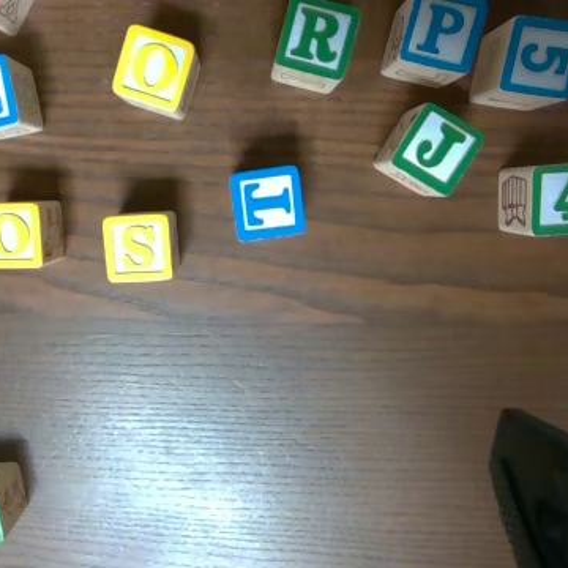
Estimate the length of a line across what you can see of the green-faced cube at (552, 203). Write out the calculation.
Actual size ≈ 3.0 cm
Edges: (552, 166), (552, 235)
Apparent size = 235 - 166 = 69 px
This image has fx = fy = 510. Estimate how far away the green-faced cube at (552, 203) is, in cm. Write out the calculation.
Depth = focal length * actual size / apparent size = 510 * 3.0 / 69 = 22.2 cm
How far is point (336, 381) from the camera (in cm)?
26.9
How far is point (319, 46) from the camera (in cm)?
21.3
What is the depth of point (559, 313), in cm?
25.7
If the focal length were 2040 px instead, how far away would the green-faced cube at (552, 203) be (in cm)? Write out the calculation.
Depth = focal length * actual size / apparent size = 2040 * 3.0 / 69 = 88.7 cm
